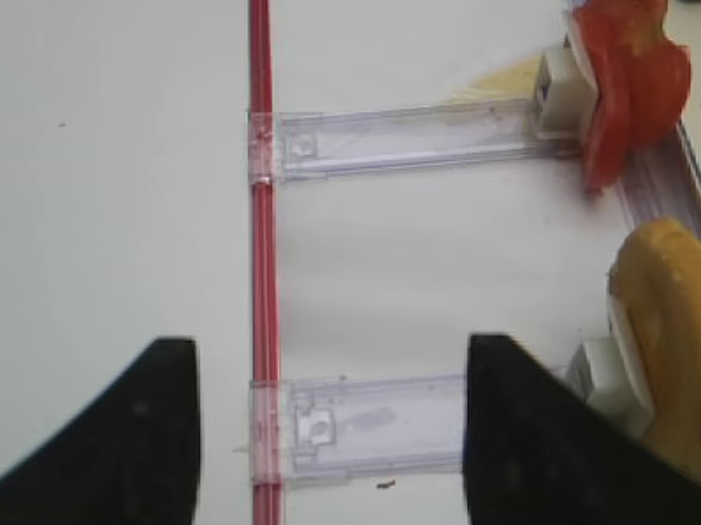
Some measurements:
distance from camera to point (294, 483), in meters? The depth is 0.329 m.
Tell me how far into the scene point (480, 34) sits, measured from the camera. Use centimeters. Roughly 43.4 cm from the viewpoint.
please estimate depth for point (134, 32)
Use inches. 17.6 in or so.
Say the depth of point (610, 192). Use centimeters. Looks like 38.4 cm.
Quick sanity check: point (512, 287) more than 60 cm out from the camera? no
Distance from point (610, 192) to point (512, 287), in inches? About 2.6 in.
